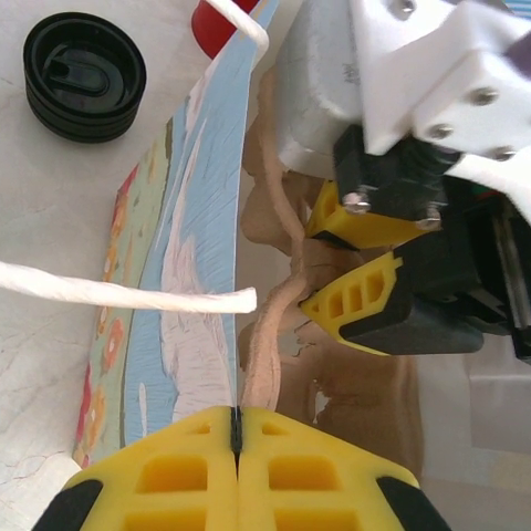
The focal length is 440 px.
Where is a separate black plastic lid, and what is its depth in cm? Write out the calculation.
Pixel: (83, 65)
Opposite edges: (25, 77), (145, 77)
Span in the image = 145 − 25 = 120 px
Real span ≈ 8.8 cm
Distance from the camera = focal length × real span / span in the image = 440 × 8.8 / 120 = 32.3 cm
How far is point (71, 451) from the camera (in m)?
0.304
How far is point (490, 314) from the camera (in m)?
0.142
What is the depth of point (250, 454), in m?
0.069
